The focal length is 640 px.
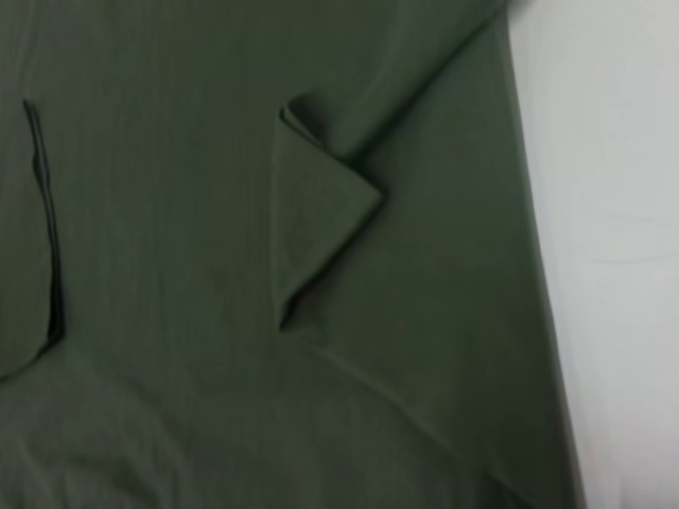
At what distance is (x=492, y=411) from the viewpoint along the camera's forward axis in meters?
0.222

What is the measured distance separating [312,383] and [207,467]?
72 mm

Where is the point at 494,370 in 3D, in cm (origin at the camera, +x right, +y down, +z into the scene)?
(5.2, 4.0, 22.4)

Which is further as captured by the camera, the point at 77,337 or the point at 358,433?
the point at 77,337

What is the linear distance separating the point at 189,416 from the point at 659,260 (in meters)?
0.218

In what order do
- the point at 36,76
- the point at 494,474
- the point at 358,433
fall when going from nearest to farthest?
1. the point at 494,474
2. the point at 358,433
3. the point at 36,76

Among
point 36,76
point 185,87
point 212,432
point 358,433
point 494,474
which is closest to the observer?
point 494,474

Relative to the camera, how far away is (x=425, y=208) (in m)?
0.250

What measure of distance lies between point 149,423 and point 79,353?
77 mm

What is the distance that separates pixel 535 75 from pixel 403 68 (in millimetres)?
53

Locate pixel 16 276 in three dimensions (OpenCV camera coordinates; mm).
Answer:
(-218, 13, 430)

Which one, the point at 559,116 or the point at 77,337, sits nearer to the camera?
the point at 559,116

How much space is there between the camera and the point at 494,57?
242 millimetres

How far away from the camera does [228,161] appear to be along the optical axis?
0.326 m

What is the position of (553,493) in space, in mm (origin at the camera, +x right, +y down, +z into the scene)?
(66, 76, 207)

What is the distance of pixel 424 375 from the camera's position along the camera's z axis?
0.785 feet

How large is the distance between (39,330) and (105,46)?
0.604ft

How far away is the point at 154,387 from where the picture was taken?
330 mm

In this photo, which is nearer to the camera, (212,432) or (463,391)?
(463,391)

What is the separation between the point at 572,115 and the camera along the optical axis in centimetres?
22.4

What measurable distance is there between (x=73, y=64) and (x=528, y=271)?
1.151 feet

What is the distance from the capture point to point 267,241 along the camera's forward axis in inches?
11.76

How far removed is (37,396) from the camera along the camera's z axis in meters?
0.391
